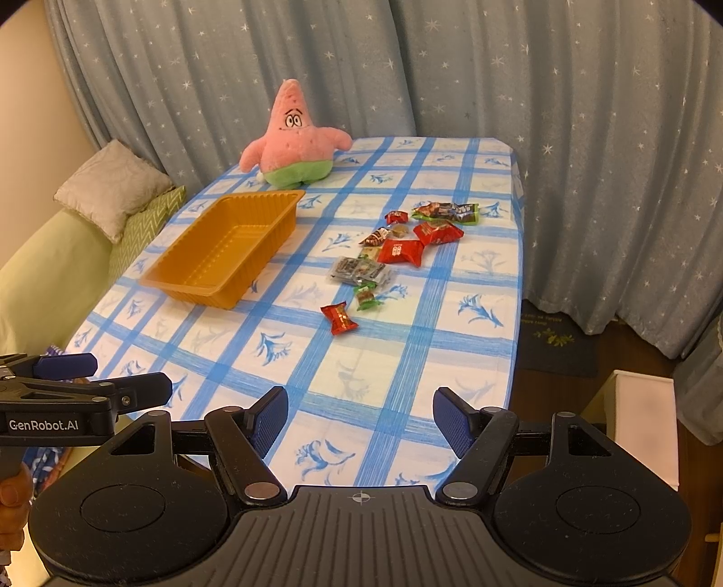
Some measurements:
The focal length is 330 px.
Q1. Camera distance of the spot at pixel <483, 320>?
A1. 37.8 cm

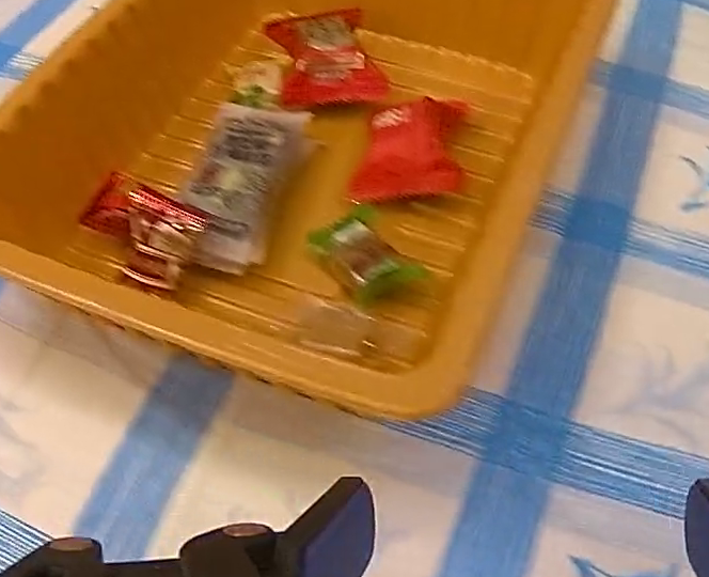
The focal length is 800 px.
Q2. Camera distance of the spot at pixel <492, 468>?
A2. 26.1 cm

